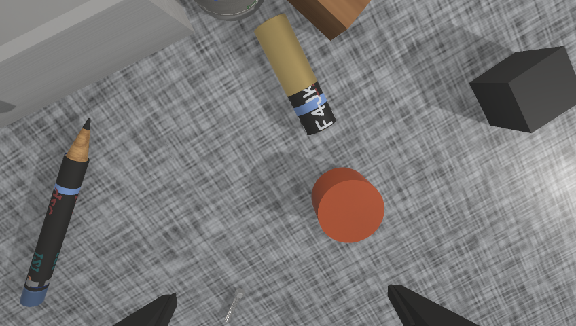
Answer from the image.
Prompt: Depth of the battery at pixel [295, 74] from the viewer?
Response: about 17.9 centimetres

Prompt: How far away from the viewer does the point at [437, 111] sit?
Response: about 21.1 centimetres

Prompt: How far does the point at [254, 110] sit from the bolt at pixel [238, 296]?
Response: about 13.7 centimetres

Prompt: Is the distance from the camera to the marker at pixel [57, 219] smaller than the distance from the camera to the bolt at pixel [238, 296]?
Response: yes

